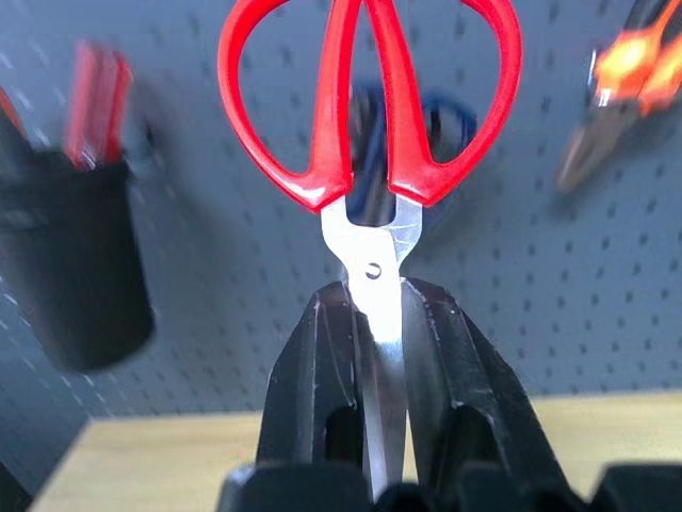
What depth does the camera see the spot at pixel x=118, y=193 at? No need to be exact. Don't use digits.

Nine inches.

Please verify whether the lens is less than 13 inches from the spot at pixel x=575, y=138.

Yes.

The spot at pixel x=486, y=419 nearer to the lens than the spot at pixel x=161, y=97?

Yes.

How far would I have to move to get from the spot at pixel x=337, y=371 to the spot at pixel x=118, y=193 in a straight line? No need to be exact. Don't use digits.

Eight inches.

